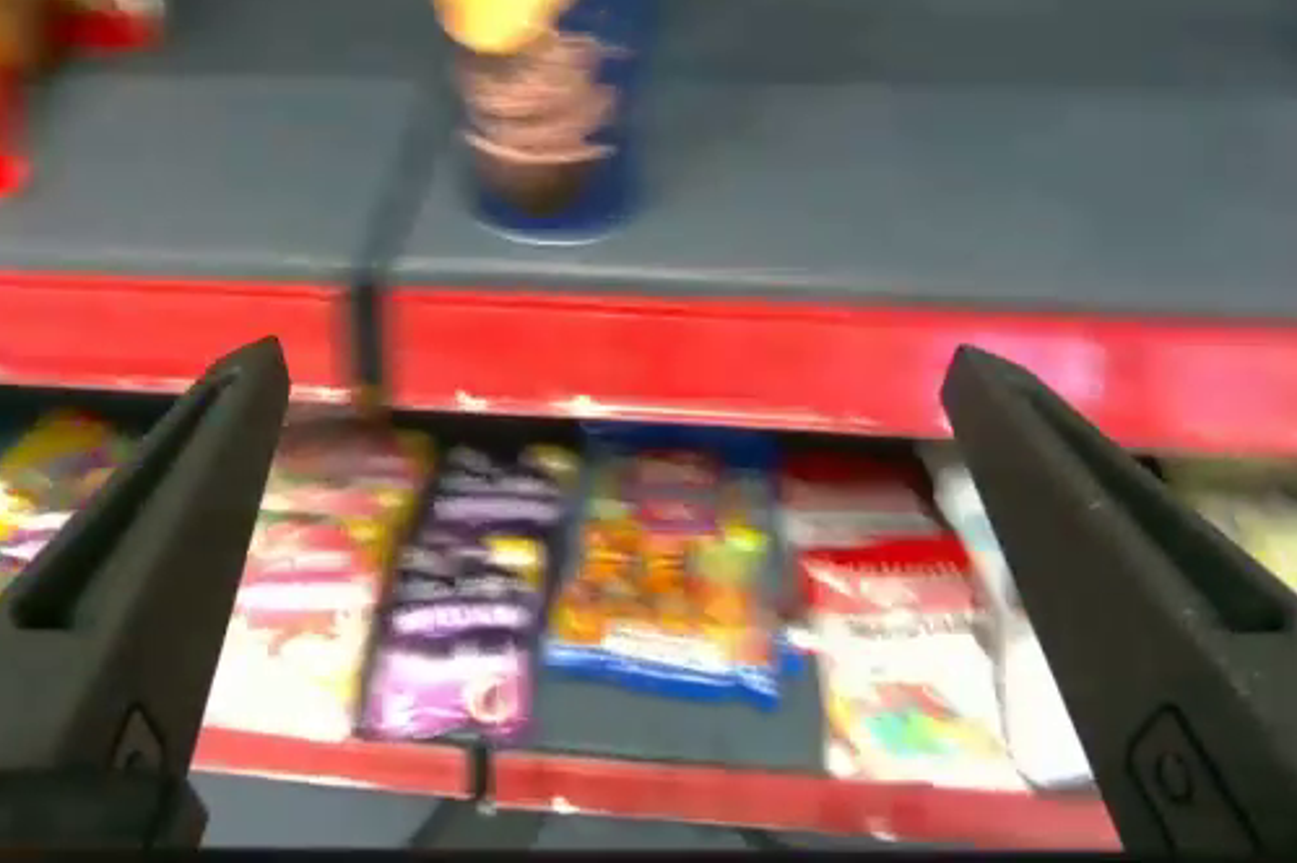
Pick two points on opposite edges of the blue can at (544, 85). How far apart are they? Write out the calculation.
Physical size: about 5.5 cm
Edge pixels: (458, 85), (638, 85)
Size in pixels = 638 - 458 = 180 px
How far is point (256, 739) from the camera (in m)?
0.59
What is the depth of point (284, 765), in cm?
59.4
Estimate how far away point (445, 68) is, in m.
0.38
